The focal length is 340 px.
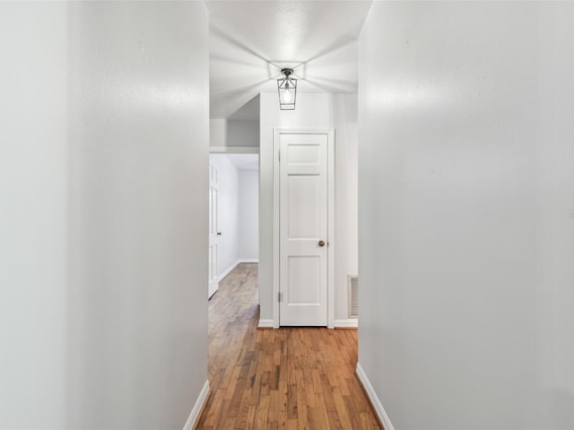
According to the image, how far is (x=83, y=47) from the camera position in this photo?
33.3 inches

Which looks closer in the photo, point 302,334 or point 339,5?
point 339,5

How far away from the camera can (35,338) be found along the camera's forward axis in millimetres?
689

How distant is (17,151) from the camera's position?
639 millimetres

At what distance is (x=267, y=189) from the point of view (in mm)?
3651

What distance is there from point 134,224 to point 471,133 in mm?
1113

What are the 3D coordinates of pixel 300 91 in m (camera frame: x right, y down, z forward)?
(0.14, -1.32, 3.60)

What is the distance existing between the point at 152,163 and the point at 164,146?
0.16 m

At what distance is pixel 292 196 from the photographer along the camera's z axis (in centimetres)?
364

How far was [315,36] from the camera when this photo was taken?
99.4 inches

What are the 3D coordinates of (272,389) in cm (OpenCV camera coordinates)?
(-10, 119, 231)

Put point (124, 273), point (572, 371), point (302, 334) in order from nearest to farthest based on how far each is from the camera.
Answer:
1. point (572, 371)
2. point (124, 273)
3. point (302, 334)

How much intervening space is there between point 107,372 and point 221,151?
367 centimetres

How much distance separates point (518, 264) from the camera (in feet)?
2.65

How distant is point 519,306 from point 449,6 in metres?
0.98

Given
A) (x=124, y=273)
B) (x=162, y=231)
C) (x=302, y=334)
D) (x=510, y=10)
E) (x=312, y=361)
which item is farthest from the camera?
(x=302, y=334)

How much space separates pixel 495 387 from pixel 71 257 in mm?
1119

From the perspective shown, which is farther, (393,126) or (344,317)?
(344,317)

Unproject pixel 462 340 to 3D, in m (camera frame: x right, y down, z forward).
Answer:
(0.54, 0.39, 1.05)

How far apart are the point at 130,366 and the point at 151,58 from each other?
112 cm

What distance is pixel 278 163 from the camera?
11.9 ft

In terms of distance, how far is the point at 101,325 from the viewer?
0.94 metres
